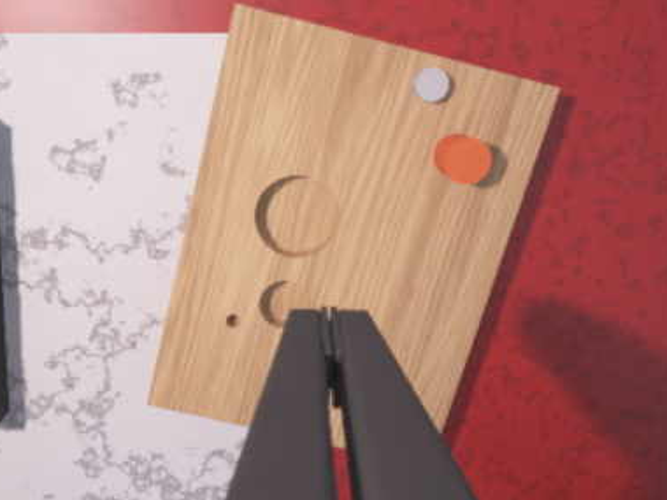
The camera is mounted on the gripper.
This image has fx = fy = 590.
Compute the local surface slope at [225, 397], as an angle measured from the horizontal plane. 0°.
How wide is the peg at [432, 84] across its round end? 1.3 centimetres.
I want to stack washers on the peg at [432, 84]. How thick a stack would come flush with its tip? 0.6 centimetres.
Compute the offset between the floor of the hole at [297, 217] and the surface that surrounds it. 0.9 centimetres.
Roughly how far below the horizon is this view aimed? 73°.
